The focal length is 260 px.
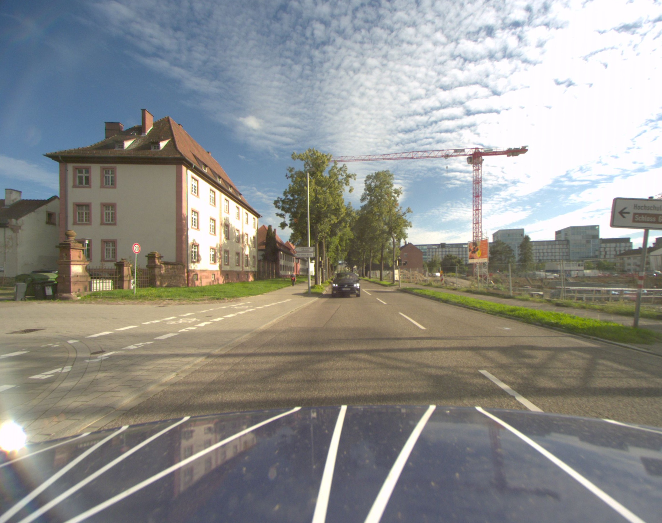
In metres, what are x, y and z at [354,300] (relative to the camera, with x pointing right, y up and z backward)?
(1.49, -2.39, -15.78)

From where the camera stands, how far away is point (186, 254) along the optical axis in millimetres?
25009

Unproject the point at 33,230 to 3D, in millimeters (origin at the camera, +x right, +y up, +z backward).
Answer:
(-27657, 2865, -26137)

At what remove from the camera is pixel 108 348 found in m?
5.90

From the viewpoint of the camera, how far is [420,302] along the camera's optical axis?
14.8m

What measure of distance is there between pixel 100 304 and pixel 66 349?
9650mm

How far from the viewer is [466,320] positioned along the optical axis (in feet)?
29.0

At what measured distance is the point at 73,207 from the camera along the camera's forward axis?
984 inches

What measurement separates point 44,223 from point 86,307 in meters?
22.5

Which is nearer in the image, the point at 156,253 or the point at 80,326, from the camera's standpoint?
the point at 80,326

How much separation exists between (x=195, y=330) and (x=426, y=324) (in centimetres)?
692

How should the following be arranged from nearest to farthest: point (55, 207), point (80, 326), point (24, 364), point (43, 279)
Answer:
point (24, 364) < point (80, 326) < point (43, 279) < point (55, 207)

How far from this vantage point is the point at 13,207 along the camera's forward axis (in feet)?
90.4

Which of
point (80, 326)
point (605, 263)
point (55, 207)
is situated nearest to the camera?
point (80, 326)

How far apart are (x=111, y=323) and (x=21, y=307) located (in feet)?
27.2

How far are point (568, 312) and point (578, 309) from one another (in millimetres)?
845

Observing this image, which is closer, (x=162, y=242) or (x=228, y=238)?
(x=162, y=242)

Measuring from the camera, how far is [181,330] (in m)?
7.43

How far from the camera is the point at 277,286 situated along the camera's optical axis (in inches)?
1001

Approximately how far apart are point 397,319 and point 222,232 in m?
28.9

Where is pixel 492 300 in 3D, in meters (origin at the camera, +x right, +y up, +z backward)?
(9.26, -2.24, -14.41)

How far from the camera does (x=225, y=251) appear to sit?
33.5 meters

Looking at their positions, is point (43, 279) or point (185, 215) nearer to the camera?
point (43, 279)
